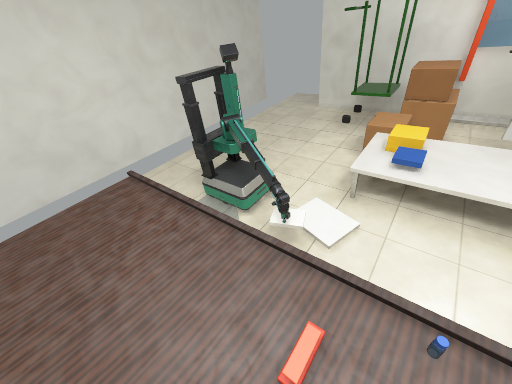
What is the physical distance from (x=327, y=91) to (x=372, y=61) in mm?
802

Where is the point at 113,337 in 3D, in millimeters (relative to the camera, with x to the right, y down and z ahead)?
(-314, 321, 504)

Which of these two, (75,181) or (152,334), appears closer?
(152,334)

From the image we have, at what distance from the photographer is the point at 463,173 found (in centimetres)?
165.4

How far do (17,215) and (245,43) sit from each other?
4156 mm

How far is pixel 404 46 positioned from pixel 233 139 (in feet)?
8.799

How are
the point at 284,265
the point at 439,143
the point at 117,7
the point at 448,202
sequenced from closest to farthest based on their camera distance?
the point at 284,265 → the point at 448,202 → the point at 439,143 → the point at 117,7

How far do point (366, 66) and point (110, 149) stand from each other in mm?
3830

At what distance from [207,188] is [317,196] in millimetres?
1048

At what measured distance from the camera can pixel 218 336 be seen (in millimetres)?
482

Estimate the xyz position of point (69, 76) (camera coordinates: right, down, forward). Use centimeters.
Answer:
(-195.4, -121.0, 239.6)

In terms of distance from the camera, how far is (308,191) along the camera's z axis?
2.213 meters

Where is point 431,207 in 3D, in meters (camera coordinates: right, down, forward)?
(1.427, 0.126, 1.859)

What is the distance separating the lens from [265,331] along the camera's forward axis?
1.574 feet

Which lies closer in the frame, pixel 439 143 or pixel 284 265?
pixel 284 265

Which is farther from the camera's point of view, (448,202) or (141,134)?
(141,134)

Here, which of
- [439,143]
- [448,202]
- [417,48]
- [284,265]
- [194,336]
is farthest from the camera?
[417,48]

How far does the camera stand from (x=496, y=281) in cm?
132.6

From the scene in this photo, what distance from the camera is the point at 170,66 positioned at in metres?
3.209

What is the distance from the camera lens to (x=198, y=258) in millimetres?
655

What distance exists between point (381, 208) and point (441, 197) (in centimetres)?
53.2

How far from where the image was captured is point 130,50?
2768 millimetres

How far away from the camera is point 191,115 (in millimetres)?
1800
